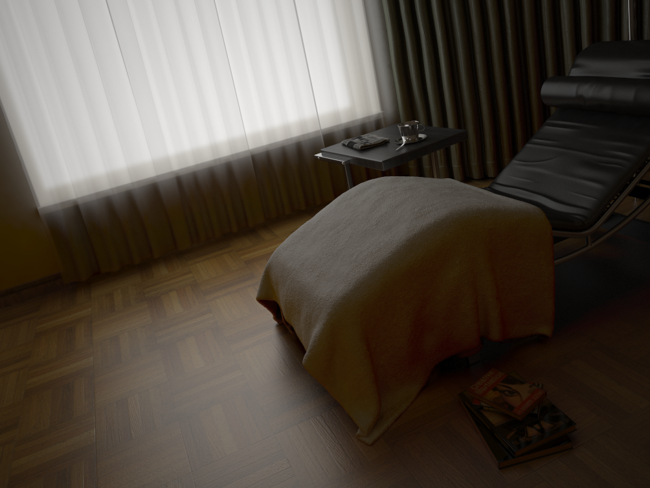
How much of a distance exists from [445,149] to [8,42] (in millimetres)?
2437

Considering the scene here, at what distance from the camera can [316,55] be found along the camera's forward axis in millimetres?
3303

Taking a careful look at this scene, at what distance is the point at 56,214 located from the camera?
300 cm

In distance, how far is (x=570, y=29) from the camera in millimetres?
2993

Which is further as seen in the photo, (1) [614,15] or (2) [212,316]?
(1) [614,15]

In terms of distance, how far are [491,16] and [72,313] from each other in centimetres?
271

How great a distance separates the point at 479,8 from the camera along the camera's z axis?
307 cm

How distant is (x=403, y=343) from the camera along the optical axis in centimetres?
175

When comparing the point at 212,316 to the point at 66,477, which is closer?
the point at 66,477

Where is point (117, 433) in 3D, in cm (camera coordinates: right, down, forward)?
(-68, 62, 193)

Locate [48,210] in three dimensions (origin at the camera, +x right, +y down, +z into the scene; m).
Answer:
(-1.45, -0.17, 2.99)

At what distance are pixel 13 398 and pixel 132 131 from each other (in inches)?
56.5

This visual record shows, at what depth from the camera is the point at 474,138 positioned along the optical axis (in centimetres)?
337

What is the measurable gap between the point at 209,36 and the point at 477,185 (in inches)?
69.7

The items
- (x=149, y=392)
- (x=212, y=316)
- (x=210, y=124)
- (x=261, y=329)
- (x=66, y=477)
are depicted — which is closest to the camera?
(x=66, y=477)

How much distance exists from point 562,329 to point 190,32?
2327 millimetres

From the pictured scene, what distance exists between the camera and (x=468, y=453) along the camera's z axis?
156cm

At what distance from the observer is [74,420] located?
2.05m

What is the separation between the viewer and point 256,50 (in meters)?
3.14

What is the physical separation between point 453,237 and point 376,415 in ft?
1.84

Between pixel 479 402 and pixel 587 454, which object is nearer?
pixel 587 454

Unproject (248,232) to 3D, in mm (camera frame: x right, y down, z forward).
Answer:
(-461, -68, 3446)

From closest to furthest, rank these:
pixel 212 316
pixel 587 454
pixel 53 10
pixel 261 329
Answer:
pixel 587 454 → pixel 261 329 → pixel 212 316 → pixel 53 10
